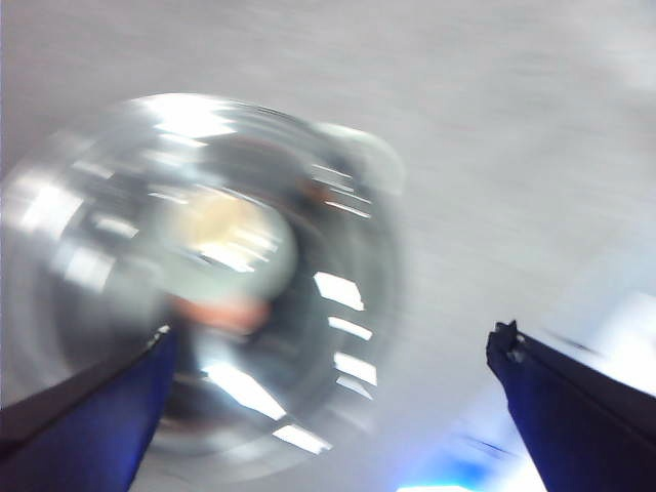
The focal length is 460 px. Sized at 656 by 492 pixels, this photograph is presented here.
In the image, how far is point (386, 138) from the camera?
0.53 meters

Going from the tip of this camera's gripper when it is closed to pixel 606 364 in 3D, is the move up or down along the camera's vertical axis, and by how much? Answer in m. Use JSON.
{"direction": "down", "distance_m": 0.098}

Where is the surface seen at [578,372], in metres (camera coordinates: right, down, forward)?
(0.046, 0.024, 0.088)

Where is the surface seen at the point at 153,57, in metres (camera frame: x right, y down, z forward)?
(-0.191, -0.197, 0.489)

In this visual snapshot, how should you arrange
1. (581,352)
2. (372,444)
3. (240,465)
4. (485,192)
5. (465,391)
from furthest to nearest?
(485,192)
(581,352)
(465,391)
(372,444)
(240,465)

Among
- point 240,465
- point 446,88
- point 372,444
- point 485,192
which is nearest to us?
point 240,465

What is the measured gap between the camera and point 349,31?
575 mm

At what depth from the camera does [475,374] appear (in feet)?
1.49

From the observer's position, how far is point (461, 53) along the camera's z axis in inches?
24.00

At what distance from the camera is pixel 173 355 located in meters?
0.12

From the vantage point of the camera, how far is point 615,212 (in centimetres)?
57.5

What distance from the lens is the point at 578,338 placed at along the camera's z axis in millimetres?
497

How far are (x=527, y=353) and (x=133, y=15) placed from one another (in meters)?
0.55

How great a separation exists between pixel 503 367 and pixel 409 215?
396mm

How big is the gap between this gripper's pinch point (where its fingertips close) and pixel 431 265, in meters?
0.37

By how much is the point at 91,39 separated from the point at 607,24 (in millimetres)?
712

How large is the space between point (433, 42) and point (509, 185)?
214 mm

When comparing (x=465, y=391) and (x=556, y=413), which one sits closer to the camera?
(x=556, y=413)

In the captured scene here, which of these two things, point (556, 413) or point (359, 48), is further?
point (359, 48)

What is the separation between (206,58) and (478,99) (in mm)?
329

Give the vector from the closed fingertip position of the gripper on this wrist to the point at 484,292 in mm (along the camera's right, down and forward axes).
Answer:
(156, 22, 357)

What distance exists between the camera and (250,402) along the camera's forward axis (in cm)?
8.8

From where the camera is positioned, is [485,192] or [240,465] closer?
[240,465]

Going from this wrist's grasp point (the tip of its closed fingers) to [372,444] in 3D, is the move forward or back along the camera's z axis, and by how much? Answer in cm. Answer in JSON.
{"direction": "forward", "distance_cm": 27.1}

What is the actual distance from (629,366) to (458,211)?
0.801ft

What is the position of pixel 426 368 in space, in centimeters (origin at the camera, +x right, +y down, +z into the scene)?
(8.7, 11.6, 44.4)

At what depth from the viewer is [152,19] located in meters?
0.51
